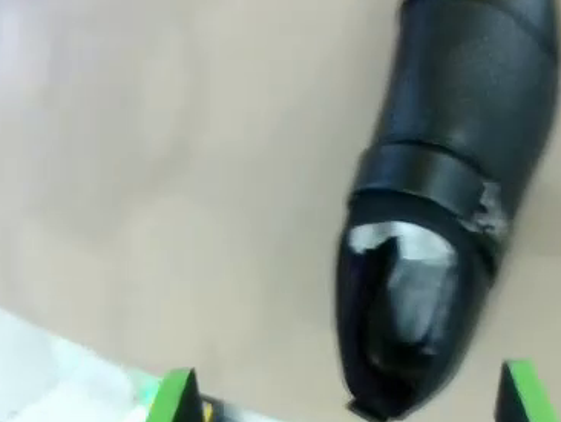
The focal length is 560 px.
The z-distance from the camera to pixel (8, 22) is 47.4 centimetres.
The z-distance from the camera to pixel (262, 385) is 42.4 centimetres.
The z-distance from the camera to pixel (354, 203) is 24.4 centimetres.
The z-distance from the camera to pixel (253, 408) is 43.8 centimetres.
The z-distance from the camera to pixel (42, 399) is 66.2 centimetres.
The z-distance from the camera to pixel (46, 62) is 45.7 centimetres.
The distance from the camera to pixel (77, 310) is 52.6 centimetres.
Measured point to point, pixel (46, 62) and pixel (8, 22) are 7.6 centimetres apart.
